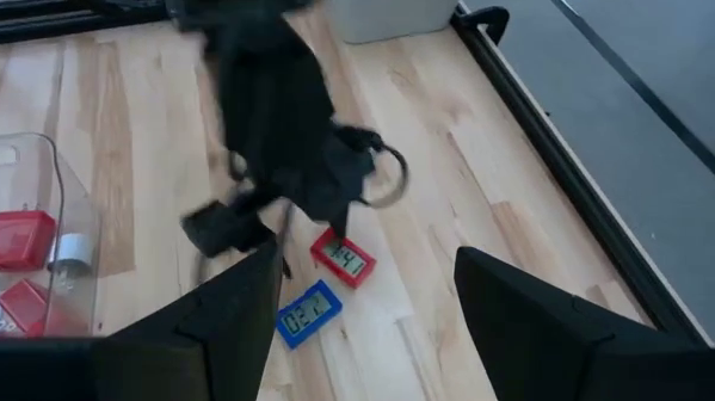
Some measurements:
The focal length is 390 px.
Shove the red block at x=20, y=234 away from the small blue clock at x=302, y=318: does it go right or left in this picture?
A) left
B) right
-> A
To keep the red clock at x=341, y=257 from colliding with the red block at x=20, y=234, which sideways direction in the image should it not be moved, left or right?
A) left
B) right
-> A
